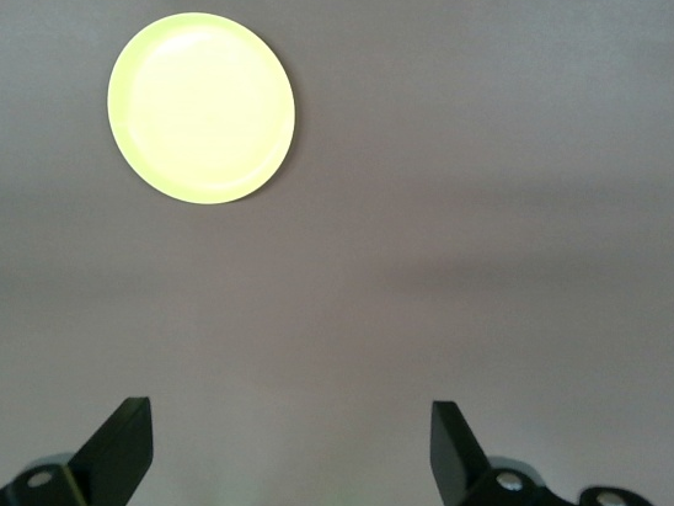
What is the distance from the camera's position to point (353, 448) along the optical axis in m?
0.625

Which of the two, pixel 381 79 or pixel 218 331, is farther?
pixel 218 331

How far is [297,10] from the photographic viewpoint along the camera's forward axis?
45.5 cm

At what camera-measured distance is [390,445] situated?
62.6 cm

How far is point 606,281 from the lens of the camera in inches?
22.16

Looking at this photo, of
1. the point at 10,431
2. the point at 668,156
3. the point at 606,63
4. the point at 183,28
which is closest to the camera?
the point at 183,28

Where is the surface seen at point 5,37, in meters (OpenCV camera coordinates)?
(-0.325, -0.211, 0.450)

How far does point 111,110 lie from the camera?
0.461 meters

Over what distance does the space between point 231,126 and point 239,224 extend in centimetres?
10.6

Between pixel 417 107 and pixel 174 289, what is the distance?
1.103ft

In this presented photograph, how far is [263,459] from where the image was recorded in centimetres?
62.5

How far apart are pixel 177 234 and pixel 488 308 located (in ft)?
1.210

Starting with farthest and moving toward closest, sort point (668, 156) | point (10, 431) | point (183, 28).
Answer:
point (10, 431) → point (668, 156) → point (183, 28)

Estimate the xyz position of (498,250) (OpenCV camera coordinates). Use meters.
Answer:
(0.184, -0.003, 0.544)

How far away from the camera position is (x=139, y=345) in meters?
0.565

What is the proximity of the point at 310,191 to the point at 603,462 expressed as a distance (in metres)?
0.536

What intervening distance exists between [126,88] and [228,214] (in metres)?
0.162

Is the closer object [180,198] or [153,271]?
[180,198]

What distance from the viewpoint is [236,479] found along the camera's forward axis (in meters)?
0.634

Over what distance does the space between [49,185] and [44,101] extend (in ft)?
0.285

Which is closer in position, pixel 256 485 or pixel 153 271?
pixel 153 271

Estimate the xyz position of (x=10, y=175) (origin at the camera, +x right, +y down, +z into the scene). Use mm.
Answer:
(-347, -82, 492)

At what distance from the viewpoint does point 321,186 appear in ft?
1.681
